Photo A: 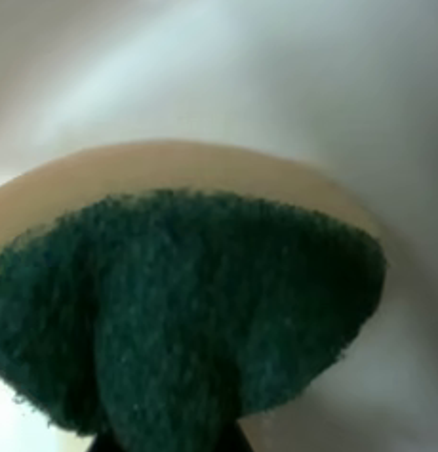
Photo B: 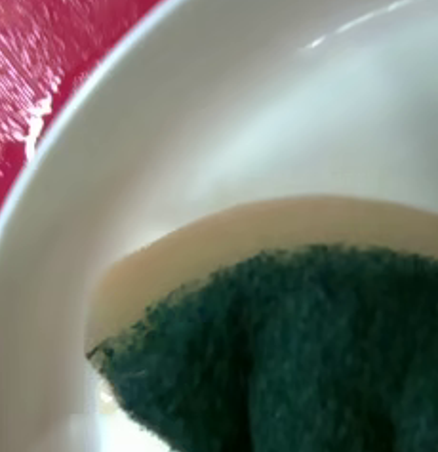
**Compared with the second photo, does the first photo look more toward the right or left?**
Right.

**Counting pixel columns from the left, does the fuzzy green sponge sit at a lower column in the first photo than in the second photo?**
Yes.

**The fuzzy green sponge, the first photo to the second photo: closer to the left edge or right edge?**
Right edge.

